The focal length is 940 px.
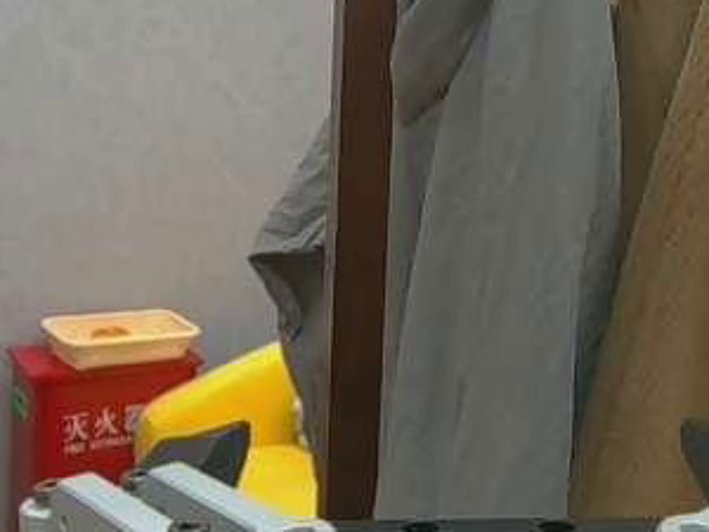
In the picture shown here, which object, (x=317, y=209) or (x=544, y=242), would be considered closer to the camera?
(x=544, y=242)

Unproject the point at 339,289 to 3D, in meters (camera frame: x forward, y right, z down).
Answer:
(0.635, -0.009, 0.015)

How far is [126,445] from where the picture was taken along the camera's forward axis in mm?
1963

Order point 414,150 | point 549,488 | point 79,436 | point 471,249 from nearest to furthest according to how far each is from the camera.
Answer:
point 549,488 < point 471,249 < point 414,150 < point 79,436

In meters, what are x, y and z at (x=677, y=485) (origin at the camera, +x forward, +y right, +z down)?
(0.438, 0.154, 0.105)

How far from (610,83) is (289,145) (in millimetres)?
1906

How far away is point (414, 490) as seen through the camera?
54.8 centimetres

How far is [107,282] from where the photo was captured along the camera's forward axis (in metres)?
2.127

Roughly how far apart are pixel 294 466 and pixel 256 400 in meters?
0.219

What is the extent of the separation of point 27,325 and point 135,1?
29.17 inches

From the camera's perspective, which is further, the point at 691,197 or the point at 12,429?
the point at 12,429

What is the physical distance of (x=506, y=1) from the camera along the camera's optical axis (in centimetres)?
48.8

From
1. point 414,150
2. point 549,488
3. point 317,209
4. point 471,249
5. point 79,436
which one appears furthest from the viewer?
point 79,436

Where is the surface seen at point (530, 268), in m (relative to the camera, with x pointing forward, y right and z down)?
(0.414, 0.079, 0.001)

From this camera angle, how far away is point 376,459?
2.136 ft

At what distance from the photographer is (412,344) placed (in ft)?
1.836

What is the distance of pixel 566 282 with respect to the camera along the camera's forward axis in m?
0.405

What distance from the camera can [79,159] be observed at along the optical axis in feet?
6.747

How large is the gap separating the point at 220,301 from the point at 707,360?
6.255ft

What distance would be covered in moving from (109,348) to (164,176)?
1.440ft

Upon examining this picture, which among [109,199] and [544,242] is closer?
[544,242]

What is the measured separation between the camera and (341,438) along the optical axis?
648mm

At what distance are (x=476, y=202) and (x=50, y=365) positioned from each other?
5.251ft
